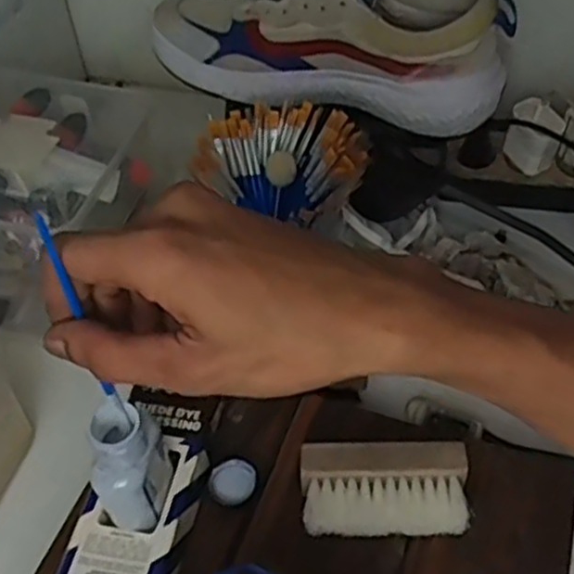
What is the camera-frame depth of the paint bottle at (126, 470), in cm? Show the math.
Opposite edges: (116, 391), (118, 528)
Real size across the line of sight ≈ 7.3 cm
Apparent size = √((118 − 116)² + (528 − 391)²) = 137 px
Focal length ≈ 740 px
Depth = focal length × real size ÷ apparent size = 740 × 7.3 ÷ 137 = 39.4 cm
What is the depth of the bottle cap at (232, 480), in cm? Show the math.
Opposite edges: (207, 483), (257, 482)
Real size across the line of sight ≈ 2.9 cm
Apparent size = √((257 − 207)² + (483 − 482)²) = 50 px
Depth = focal length × real size ÷ apparent size = 740 × 2.9 ÷ 50 = 42.9 cm
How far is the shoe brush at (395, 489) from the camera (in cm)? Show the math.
Opposite edges: (299, 480), (466, 480)
Real size across the line of sight ≈ 9.6 cm
Apparent size = 466 − 299 = 167 px
Depth = focal length × real size ÷ apparent size = 740 × 9.6 ÷ 167 = 42.5 cm
